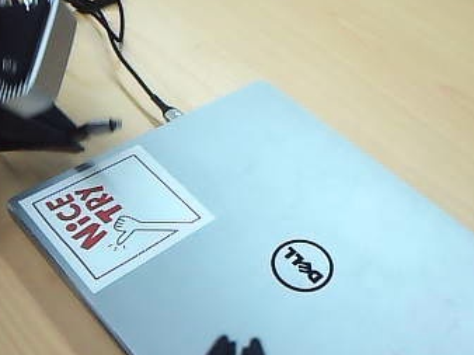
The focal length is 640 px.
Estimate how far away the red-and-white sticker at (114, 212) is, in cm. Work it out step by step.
Physical span ≈ 9.0 cm
Edge pixels: (55, 248), (173, 177)
Span in the image = √((173 - 55)² + (248 - 177)²) = 138 px
Depth = focal length · physical span / span in the image = 640 · 9.0 / 138 = 41.7 cm
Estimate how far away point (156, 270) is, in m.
0.39
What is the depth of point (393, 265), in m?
0.42
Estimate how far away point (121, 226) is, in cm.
41.0
